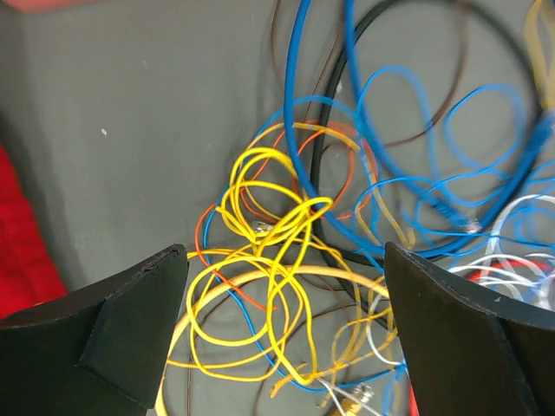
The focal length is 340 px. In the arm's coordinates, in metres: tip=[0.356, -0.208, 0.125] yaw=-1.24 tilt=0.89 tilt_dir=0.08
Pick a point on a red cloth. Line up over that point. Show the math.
Red cloth: pixel (29, 277)
Spot straight below the gripper: (249, 234)
Offset right in the image: about -0.127 m
Offset up in the image: about -0.020 m
Image right, in the arm's axes = (cos(yaw), sin(yaw)) = (cos(-1.24), sin(-1.24)) = (0.325, -0.946)
Image up, in the arm's axes = (-sin(yaw), cos(yaw)) = (0.946, 0.325)
Move = offset right * image right + offset up * image up = -0.127 * (0.325, -0.946) + (-0.020) * (0.946, 0.325) = (-0.060, 0.114) m
Target = tip + move = (0.356, -0.208) + (-0.060, 0.114) = (0.296, -0.094) m
Distance to move = sqrt((-0.060)^2 + 0.114^2) = 0.129 m
Already lined up (within 0.02 m)? 0.129 >= 0.02, so no
